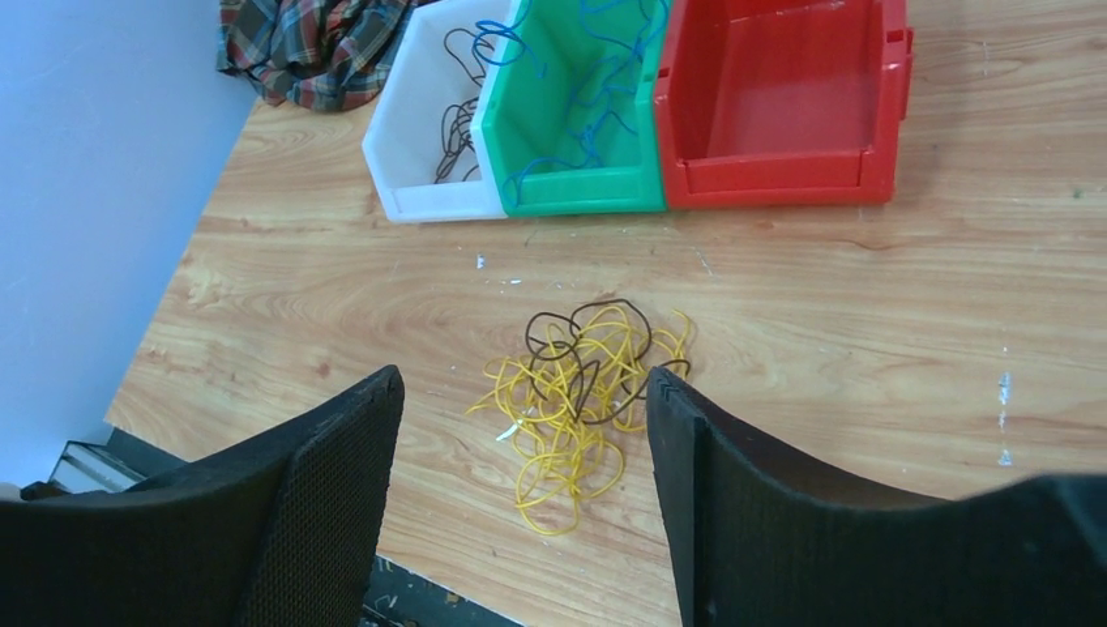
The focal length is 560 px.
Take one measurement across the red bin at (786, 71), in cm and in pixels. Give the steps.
True size ≈ 12.2 cm
Edge pixels: (654, 104), (905, 104)
Apparent size = 905 - 654 = 251 px
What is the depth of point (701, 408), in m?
0.112
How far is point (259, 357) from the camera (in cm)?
54.0
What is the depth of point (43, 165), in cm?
61.1
